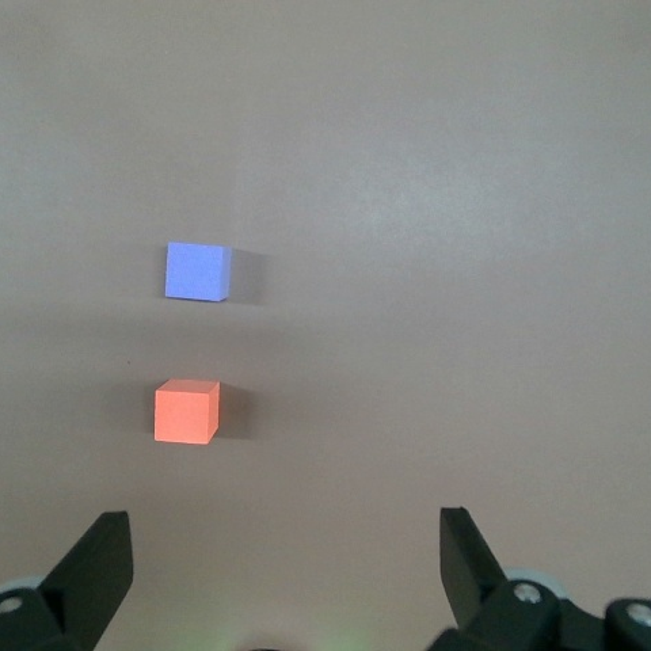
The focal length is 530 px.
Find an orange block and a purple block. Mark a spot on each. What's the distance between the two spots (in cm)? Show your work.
Orange block: pixel (187, 412), depth ≈ 59.9 cm
Purple block: pixel (198, 269), depth ≈ 57.0 cm
Gap in the image plane ≈ 16.2 cm
Depth gap = 59.9 - 57.0 = 2.9 cm
Straight-line distance = √(gap in the image plane² + depth gap²) = √(16.2² + 2.9²) = 16.5 cm
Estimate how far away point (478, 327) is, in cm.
63.6
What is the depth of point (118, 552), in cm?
14.8
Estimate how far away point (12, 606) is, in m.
0.10
